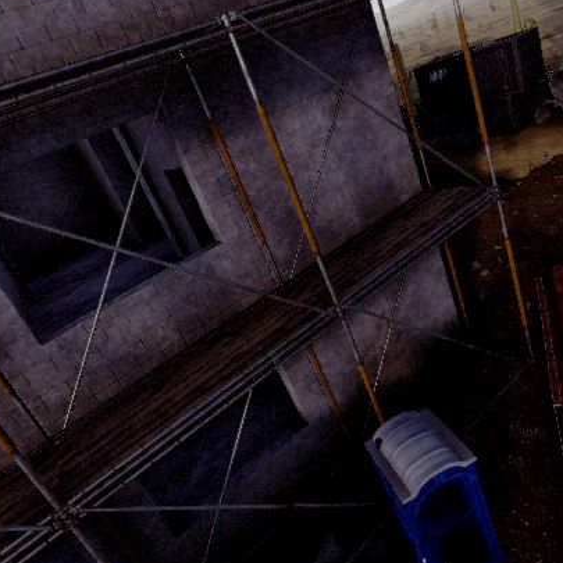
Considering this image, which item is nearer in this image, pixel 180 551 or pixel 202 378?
pixel 202 378

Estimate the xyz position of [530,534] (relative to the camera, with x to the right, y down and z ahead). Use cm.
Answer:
(385, 387, 702)

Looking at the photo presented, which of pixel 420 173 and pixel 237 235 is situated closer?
pixel 237 235

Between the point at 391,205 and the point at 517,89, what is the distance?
1787cm

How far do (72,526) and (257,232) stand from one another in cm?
443

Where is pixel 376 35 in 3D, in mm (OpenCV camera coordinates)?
(1791, -4665, 8013)

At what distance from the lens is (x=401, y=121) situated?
8690 millimetres

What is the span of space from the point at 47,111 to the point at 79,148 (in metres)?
11.2

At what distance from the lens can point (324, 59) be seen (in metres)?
7.54

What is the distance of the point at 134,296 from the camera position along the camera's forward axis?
663 cm

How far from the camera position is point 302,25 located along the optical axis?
721 centimetres

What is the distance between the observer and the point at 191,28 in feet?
15.3

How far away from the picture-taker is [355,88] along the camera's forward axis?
26.2ft

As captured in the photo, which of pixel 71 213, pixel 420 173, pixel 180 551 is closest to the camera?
pixel 180 551

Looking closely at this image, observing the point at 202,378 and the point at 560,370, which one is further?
the point at 560,370

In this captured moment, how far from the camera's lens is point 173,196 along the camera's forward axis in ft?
31.4

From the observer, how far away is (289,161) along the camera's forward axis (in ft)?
24.8

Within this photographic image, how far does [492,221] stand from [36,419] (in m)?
15.6

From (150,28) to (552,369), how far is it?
26.2ft

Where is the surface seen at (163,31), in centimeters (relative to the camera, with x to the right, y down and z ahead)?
(-167, -357, 614)

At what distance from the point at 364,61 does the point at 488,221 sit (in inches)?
421

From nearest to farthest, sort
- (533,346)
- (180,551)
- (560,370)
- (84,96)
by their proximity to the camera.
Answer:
(84,96), (180,551), (560,370), (533,346)

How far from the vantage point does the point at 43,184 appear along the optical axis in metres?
16.2
